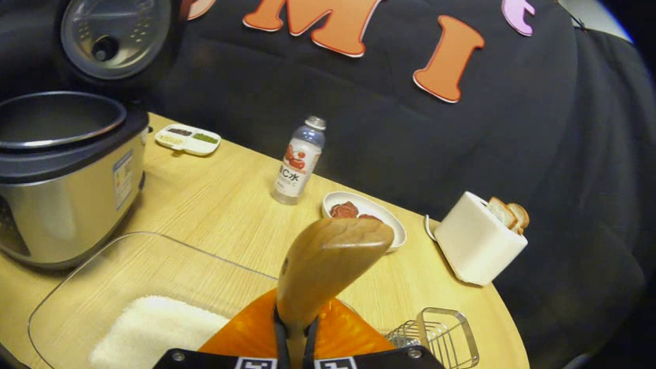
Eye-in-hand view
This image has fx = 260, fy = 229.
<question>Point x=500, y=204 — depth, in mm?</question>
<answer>485mm</answer>
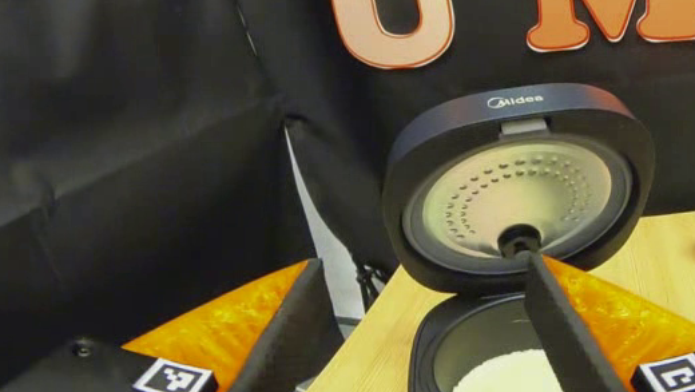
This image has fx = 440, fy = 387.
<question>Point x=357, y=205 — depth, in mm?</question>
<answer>1290mm</answer>
